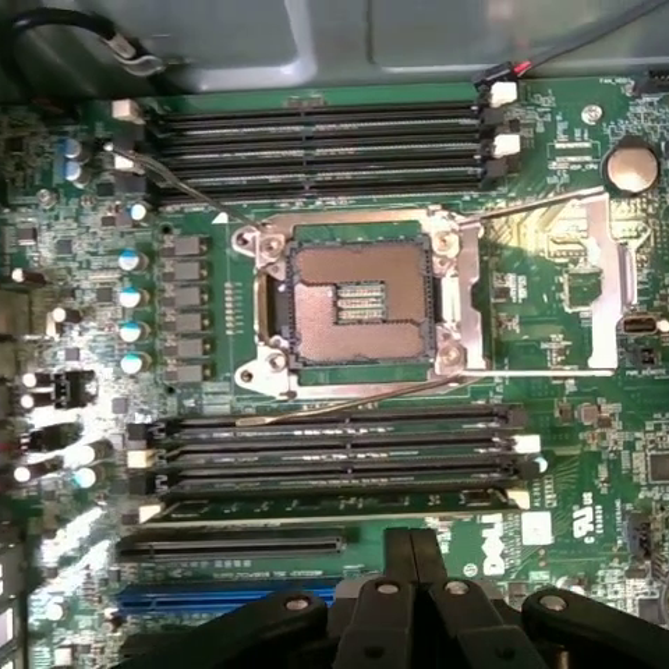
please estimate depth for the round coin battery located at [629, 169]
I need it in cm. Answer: 22.2 cm
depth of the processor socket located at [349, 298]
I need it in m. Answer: 0.225 m
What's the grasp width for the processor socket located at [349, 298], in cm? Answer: 5.7 cm
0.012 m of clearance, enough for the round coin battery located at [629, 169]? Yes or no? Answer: No
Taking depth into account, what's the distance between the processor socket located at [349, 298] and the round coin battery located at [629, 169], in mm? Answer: 126 mm
